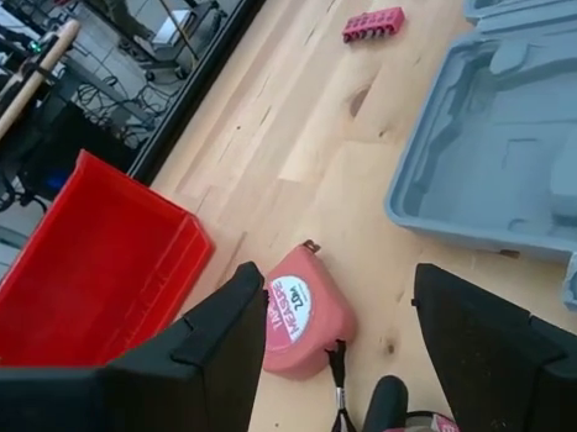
Prompt: Taking 3.6 meters as the threshold, is the surface at (59,58) beyond it from the camera? Yes or no?
Response: No.

Prompt: Taking 0.43 meters as the threshold, is the pink tape measure seen at (303,320) beyond it from the camera? Yes or no?
Response: No.

Prompt: Taking 1 meter as the threshold, is the surface at (177,63) beyond it from the camera? Yes or no?
Response: Yes.

